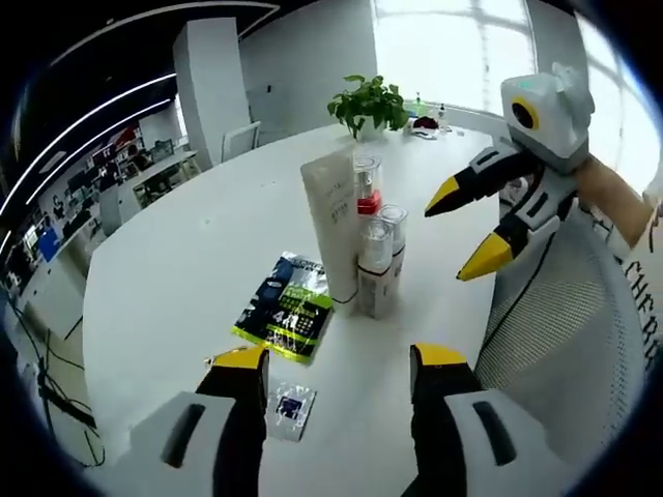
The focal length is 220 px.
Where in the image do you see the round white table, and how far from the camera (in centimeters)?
[176, 269], 35.5 centimeters

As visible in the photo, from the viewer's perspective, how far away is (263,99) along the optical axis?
8.970 feet

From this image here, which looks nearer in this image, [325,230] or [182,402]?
[182,402]

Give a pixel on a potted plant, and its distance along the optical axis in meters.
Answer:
[368,105], 0.788 meters

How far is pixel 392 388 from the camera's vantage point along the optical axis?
0.184 m

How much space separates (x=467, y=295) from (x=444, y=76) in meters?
2.447

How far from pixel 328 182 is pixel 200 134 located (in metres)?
2.867

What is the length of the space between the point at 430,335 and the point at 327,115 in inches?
115.23

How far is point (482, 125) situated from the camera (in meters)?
1.635

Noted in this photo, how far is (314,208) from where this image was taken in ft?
0.520

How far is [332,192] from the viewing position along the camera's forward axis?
16.1cm

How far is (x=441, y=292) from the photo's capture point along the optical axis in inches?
10.60

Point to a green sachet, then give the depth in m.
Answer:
(288, 319), 0.260 m

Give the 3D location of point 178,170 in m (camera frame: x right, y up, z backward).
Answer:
(-2.271, 1.117, -2.411)

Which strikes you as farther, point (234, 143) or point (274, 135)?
point (274, 135)

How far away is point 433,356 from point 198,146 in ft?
10.278

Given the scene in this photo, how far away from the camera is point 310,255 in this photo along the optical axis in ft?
1.159

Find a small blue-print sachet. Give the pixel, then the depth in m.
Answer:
(292, 409), 0.173 m

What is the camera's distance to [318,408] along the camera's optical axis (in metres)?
0.175

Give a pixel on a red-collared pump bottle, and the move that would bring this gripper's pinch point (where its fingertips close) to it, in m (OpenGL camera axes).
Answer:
(365, 186), offset (0.030, 0.109, -0.081)

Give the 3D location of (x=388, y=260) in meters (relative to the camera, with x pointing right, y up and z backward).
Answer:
(0.049, -0.012, -0.200)

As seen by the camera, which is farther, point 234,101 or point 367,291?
point 234,101

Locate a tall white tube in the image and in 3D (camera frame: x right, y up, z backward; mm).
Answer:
(334, 223), at (-2, 19, -171)
